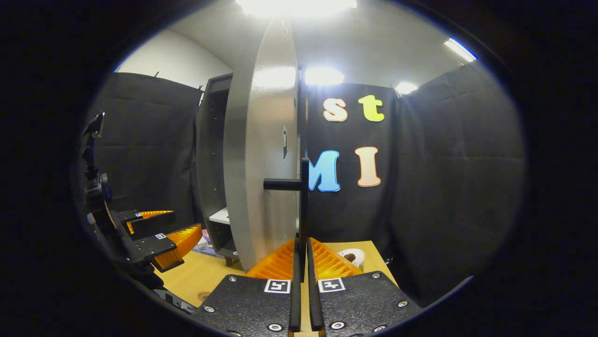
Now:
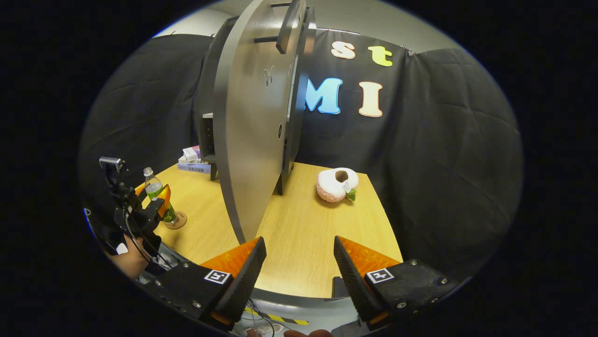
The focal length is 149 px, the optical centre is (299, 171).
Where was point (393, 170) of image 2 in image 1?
[396, 229]
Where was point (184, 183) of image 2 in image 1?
[201, 266]
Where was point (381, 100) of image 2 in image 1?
[378, 166]
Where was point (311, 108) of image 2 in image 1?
[311, 188]
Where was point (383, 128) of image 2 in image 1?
[383, 194]
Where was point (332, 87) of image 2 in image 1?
[330, 161]
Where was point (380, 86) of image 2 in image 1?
[375, 149]
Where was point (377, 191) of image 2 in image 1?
[383, 249]
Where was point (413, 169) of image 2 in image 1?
[415, 227]
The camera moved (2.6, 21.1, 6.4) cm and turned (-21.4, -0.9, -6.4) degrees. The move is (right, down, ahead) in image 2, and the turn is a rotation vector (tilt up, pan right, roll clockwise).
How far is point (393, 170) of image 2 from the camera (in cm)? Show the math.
Same point in image 1: (396, 229)
Lens distortion: too large to triangulate
Depth ≈ 80.8 cm
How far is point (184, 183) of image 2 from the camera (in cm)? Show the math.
Same point in image 1: (201, 266)
Lens distortion: too large to triangulate
Depth ≈ 53.2 cm
